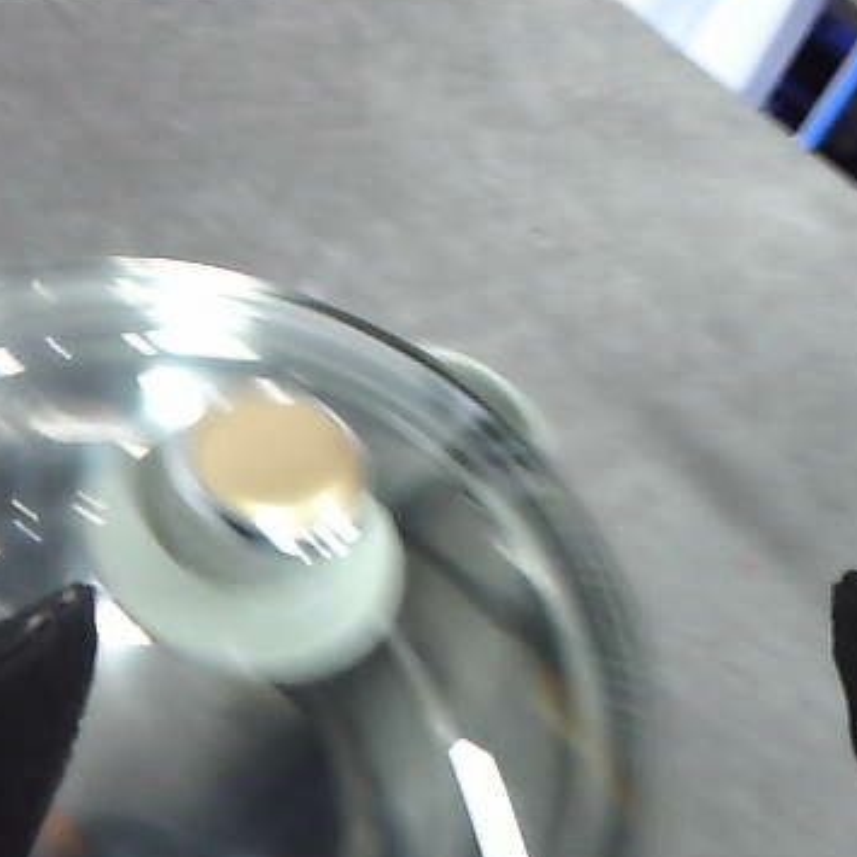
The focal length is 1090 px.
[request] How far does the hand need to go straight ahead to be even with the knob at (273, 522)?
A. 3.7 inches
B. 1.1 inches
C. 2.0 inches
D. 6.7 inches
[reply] A. 3.7 inches
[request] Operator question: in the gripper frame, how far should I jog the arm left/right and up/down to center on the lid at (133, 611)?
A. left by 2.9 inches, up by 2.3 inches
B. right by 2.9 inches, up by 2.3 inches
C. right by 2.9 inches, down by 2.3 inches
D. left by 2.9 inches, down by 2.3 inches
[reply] D. left by 2.9 inches, down by 2.3 inches
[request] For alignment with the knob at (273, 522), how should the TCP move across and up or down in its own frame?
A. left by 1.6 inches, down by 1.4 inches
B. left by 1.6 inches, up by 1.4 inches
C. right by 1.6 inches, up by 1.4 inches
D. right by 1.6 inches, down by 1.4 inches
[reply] A. left by 1.6 inches, down by 1.4 inches
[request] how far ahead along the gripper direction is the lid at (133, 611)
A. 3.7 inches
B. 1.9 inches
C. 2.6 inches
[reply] A. 3.7 inches
